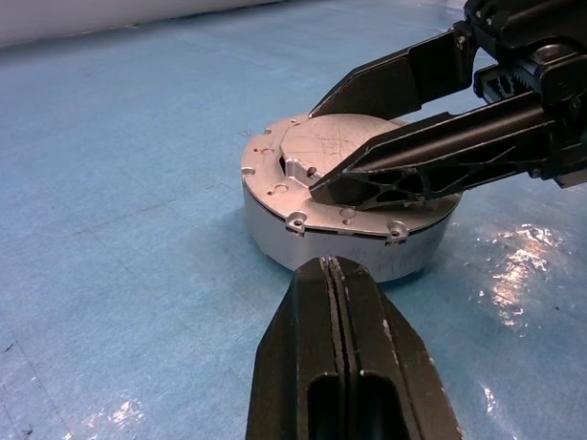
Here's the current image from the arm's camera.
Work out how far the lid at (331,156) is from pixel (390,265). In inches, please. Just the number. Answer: 1.9
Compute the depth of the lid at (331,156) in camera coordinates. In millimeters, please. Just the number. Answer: 149
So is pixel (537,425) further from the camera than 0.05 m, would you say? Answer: yep
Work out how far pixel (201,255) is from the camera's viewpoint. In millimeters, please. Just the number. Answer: 168
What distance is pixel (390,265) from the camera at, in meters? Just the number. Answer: 0.143
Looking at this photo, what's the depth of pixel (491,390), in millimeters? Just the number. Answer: 125
